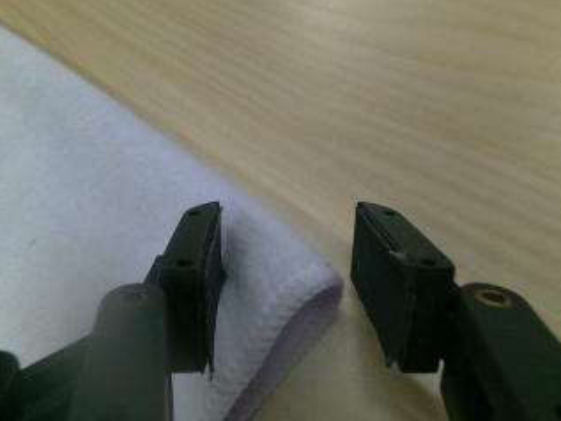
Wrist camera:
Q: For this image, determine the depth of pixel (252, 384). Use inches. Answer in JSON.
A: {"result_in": 3.6}
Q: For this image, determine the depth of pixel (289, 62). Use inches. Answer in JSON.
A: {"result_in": 6.5}
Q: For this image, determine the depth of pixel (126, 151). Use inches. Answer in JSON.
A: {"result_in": 5.7}
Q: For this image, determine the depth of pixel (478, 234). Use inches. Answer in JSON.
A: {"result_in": 4.8}
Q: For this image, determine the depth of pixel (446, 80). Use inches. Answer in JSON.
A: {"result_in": 5.9}
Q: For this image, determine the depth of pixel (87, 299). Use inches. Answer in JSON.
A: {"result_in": 4.2}
